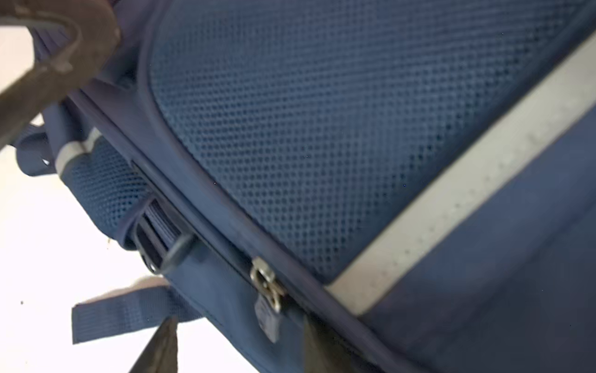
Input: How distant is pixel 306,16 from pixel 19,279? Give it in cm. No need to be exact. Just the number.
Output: 30
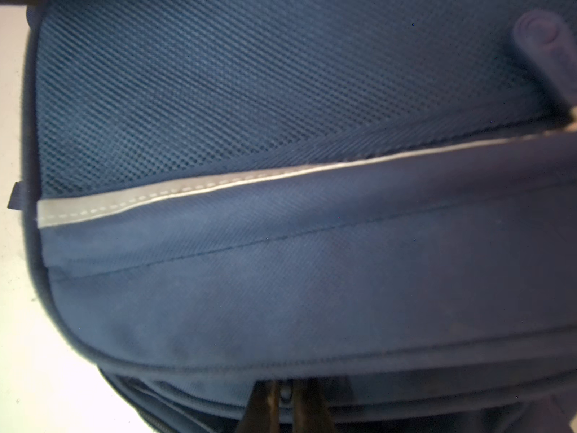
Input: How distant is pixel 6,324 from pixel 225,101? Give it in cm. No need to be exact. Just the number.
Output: 29
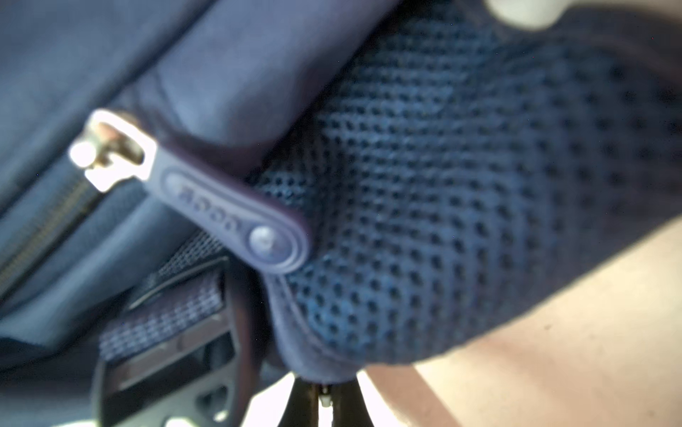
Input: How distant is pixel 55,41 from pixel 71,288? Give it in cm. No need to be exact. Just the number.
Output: 5
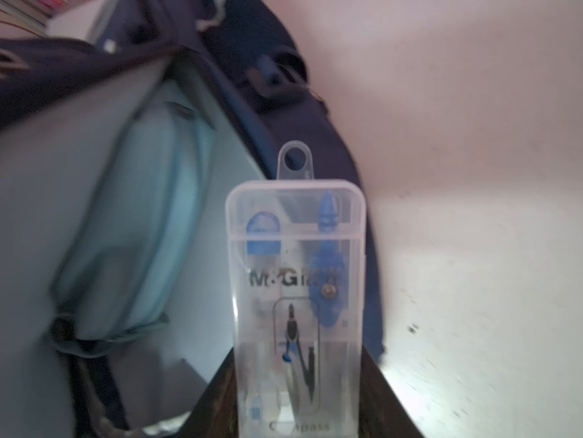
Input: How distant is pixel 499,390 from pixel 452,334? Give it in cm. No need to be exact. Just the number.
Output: 5
